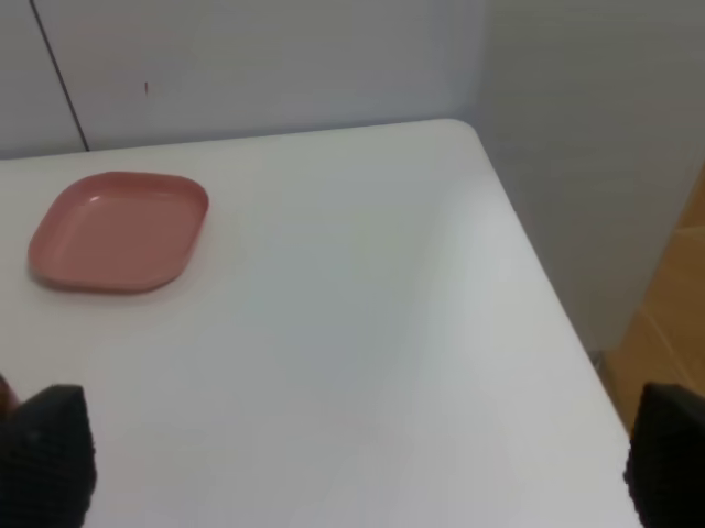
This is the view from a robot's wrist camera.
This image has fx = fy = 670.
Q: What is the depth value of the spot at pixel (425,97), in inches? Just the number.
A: 27.5
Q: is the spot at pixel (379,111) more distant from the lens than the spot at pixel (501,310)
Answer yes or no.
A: Yes.
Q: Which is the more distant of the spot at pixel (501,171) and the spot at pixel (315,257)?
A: spot at pixel (501,171)
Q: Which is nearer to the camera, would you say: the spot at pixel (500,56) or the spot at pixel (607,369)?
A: spot at pixel (500,56)
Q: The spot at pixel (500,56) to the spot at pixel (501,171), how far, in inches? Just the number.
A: 6.6
